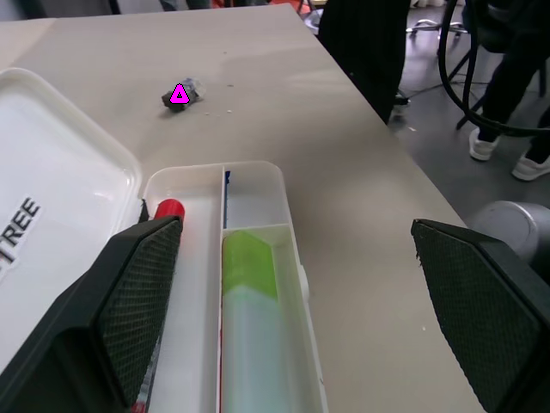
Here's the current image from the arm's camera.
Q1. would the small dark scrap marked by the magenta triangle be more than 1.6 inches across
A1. nope

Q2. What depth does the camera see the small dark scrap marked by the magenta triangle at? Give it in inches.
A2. 12.5

